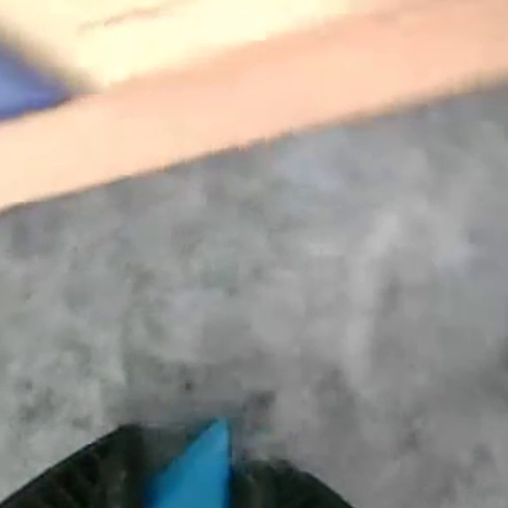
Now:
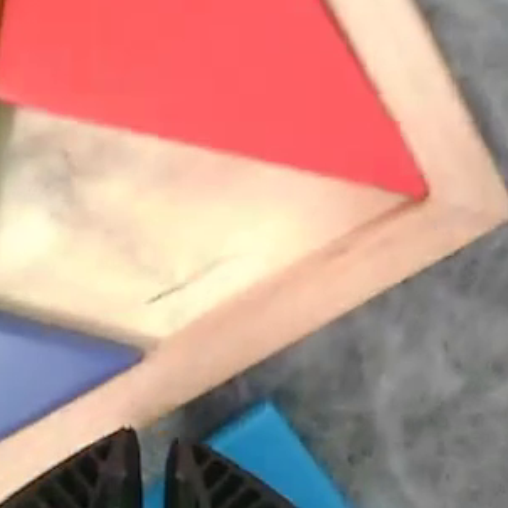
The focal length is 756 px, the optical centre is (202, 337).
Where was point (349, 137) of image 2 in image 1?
out of view
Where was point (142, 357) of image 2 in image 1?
[68, 99]
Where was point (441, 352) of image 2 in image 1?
[464, 207]
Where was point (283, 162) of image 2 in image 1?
out of view
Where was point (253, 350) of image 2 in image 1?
[224, 132]
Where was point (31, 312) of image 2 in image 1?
out of view
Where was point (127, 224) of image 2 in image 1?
out of view
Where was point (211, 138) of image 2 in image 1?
out of view
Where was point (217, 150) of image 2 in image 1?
out of view
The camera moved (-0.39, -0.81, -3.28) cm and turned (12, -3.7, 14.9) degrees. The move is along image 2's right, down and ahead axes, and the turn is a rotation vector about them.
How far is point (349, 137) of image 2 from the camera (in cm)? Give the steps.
In image 1: out of view, so can't triangulate
Estimated depth ≈ 11.8 cm
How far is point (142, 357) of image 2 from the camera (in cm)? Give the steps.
In image 1: (68, 99)
Lens distortion: small
With the camera's turn undone = (68, 99) rotated by (-12, 3.7, -14.9) degrees = (88, 298)
Shift in y = 298 - 357 = -59 px
Pixels from centre = 298 - 337 = -39 px
Depth = (focal length * move down - pixels from centre * move ahead) / shift = (756 * (-0.81) - (-39) * (-3.28)) / (-59) = (-612.36 - 127.92) / (-59) = -740.28 / (-59) = 12.5 cm
